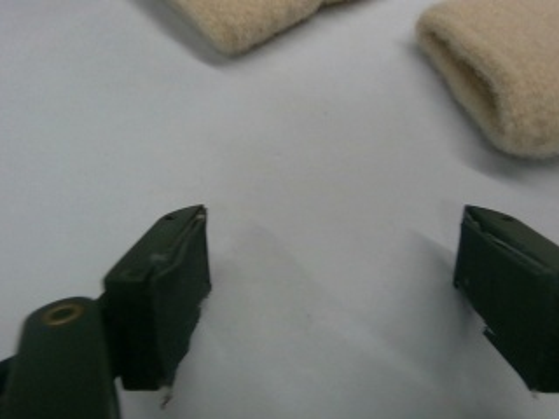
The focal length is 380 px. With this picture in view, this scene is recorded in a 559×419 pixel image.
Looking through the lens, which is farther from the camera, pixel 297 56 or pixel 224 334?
pixel 297 56

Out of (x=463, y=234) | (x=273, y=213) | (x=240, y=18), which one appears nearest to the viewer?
(x=463, y=234)

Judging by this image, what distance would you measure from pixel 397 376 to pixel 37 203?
4.68 inches

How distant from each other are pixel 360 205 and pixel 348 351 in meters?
0.044

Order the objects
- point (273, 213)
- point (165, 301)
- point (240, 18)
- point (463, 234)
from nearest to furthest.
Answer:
1. point (165, 301)
2. point (463, 234)
3. point (273, 213)
4. point (240, 18)

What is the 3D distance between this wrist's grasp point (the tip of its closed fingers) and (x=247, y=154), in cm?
4.0

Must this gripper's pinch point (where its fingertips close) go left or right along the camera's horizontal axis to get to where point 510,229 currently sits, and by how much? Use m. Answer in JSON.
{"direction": "right", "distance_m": 0.033}

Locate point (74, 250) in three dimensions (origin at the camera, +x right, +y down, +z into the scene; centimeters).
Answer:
(-6.1, 1.2, 11.5)

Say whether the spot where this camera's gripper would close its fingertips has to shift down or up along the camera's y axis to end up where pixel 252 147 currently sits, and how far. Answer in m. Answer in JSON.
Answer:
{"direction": "up", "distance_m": 0.028}

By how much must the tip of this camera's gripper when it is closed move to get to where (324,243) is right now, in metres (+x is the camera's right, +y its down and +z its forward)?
(-0.002, 0.004, 0.000)

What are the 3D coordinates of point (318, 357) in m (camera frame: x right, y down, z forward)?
(0.010, 0.038, 0.097)

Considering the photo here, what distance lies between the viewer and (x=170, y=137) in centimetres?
13.5

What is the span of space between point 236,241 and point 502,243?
0.230ft

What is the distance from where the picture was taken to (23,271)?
0.113m

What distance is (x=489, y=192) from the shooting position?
118 mm

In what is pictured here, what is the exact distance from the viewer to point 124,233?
4.63 inches

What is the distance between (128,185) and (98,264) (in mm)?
27

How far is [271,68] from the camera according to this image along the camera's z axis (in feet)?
0.489

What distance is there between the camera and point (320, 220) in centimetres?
11.6

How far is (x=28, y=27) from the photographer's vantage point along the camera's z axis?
0.549ft

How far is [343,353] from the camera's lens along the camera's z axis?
97 mm

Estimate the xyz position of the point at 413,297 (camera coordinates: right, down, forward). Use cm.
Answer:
(3.7, 2.4, 10.3)

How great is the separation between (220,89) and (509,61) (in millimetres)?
99

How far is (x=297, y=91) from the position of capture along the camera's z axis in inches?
5.62

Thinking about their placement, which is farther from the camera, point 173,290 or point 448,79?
point 448,79

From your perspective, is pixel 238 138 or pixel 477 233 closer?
pixel 477 233

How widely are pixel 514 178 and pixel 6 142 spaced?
0.569 ft
